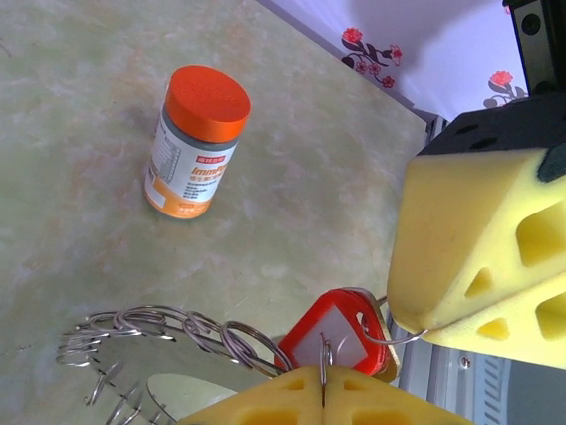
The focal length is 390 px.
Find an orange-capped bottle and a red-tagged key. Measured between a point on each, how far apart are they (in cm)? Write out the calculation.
Orange-capped bottle: pixel (194, 145), depth ≈ 24.9 cm
Red-tagged key: pixel (333, 333), depth ≈ 9.3 cm
Gap across the image ≈ 11.6 cm
Depth gap = 24.9 - 9.3 = 15.6 cm
Total distance = √(gap across the image² + depth gap²) = √(11.6² + 15.6²) = 19.4 cm
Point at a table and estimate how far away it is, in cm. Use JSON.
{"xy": [80, 120], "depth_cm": 32.0}
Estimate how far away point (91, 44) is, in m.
0.372
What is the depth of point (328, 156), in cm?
45.6
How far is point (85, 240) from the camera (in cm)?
26.7
